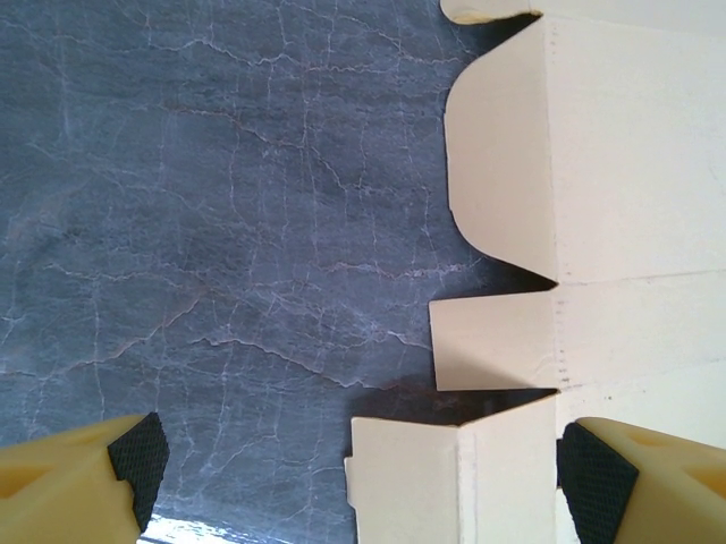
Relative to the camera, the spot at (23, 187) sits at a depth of 0.132 meters.
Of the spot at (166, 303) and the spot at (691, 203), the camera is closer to the spot at (166, 303).
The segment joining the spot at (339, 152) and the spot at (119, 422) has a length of 0.113 meters.
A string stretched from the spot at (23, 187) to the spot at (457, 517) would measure 0.168 meters.
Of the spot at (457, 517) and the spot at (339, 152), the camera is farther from the spot at (339, 152).
